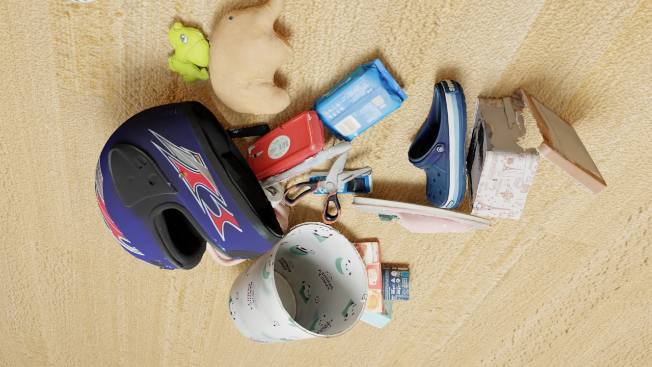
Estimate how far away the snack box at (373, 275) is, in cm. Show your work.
Endpoints: (366, 241), (374, 312)
True size ≈ 15.7 cm
Size in the image = √((374 − 366)² + (312 − 241)²) = 71 px
Focal length ≈ 470 px
Depth = focal length × true size / size in the image = 470 × 15.7 / 71 = 103.9 cm
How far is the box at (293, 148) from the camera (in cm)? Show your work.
Endpoints: (262, 186), (348, 141)
True size ≈ 17.7 cm
Size in the image = √((348 − 262)² + (186 − 141)²) = 97 px
Depth = focal length × true size / size in the image = 470 × 17.7 / 97 = 85.8 cm
